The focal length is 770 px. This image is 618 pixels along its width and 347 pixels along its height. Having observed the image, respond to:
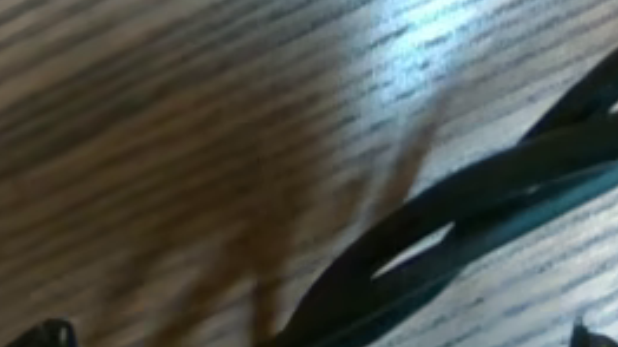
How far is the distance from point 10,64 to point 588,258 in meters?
0.101

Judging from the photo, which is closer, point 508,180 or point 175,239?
point 508,180

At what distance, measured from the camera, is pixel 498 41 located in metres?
0.125

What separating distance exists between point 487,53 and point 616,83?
0.021 m

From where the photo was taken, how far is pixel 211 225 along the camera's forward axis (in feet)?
0.421

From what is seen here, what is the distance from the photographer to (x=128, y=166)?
12.7cm

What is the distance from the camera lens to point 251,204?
0.420 feet

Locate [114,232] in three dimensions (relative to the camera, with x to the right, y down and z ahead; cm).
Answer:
(-3.2, 0.9, 12.8)

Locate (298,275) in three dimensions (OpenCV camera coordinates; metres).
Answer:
(-0.002, 0.016, 0.130)

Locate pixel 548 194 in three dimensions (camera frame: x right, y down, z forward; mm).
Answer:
(29, 2, 92)

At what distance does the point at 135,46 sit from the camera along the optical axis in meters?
0.124

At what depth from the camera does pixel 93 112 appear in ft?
0.410

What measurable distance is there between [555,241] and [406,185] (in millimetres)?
27

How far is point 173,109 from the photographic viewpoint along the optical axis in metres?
0.125

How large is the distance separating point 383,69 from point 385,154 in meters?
0.014

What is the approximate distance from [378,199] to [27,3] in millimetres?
65

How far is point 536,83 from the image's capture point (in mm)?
126

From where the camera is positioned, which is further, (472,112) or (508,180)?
(472,112)

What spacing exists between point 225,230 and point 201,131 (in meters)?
0.017

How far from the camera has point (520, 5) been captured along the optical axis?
0.124 m
